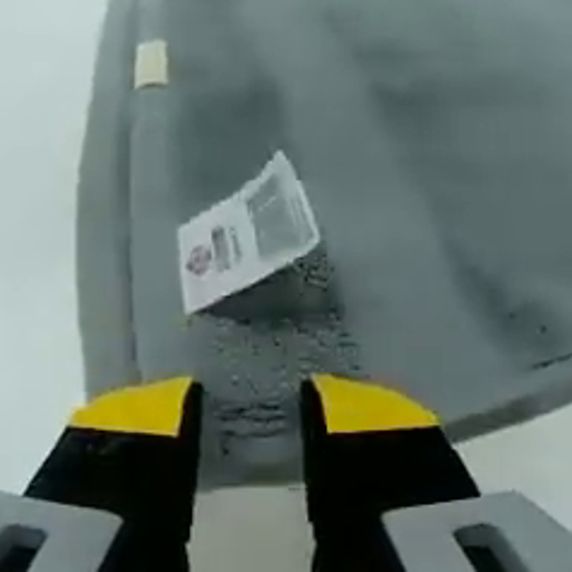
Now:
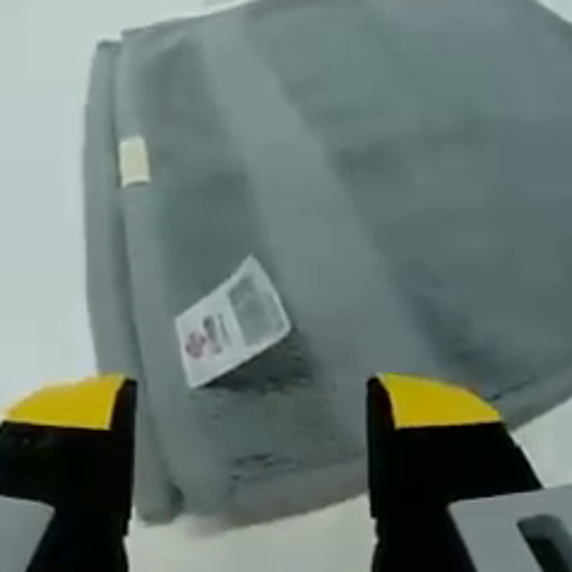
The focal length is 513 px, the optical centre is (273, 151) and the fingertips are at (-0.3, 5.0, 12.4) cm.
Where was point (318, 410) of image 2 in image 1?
[342, 355]
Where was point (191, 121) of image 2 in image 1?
[219, 38]
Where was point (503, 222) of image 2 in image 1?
[546, 183]
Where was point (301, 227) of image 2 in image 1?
[334, 155]
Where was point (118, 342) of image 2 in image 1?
[109, 252]
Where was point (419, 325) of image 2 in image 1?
[456, 275]
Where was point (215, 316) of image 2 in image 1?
[227, 227]
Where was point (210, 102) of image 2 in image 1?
[242, 23]
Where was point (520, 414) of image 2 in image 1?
out of view
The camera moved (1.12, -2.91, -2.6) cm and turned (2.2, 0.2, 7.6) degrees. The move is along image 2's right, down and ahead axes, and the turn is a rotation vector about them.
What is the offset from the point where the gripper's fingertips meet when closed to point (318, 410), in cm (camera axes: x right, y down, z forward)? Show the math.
Same point in image 1: (342, 355)
Lens distortion: large, but it has little effect on this depth
Corrected for the turn = (342, 355) rotated by (-2.2, -0.2, -7.6) degrees = (369, 367)
Disparity in x = 369 - 318 = 51 px
Pixels from centre = 369 - 273 = 96 px
Depth = (focal length × move right - pixels from centre × move ahead) / disparity = (513 × 1.12 - 96 × (-2.6)) / 51 = (574.56 - (-249.6)) / 51 = 824.16 / 51 = 16.2 cm
Right of the camera ≈ 1.6 cm
Down from the camera ≈ 9.0 cm
Offset = (right, down, depth) - fingertips = (1.6, 9.0, 16.2) - (-0.3, 5.0, 12.4) = (1.9, 4.0, 3.8) cm
Would the fingertips close on that exact spot? no
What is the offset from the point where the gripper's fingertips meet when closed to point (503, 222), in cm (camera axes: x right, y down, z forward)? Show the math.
Same point in image 1: (546, 183)
Lens distortion: too large to triangulate
Estimated depth ≈ 22.6 cm
Right of the camera ≈ 11.0 cm
Down from the camera ≈ 3.4 cm
Offset = (right, down, depth) - fingertips = (11.0, 3.4, 22.6) - (-0.3, 5.0, 12.4) = (11.3, -1.6, 10.2) cm
Would the fingertips close on that exact spot? no
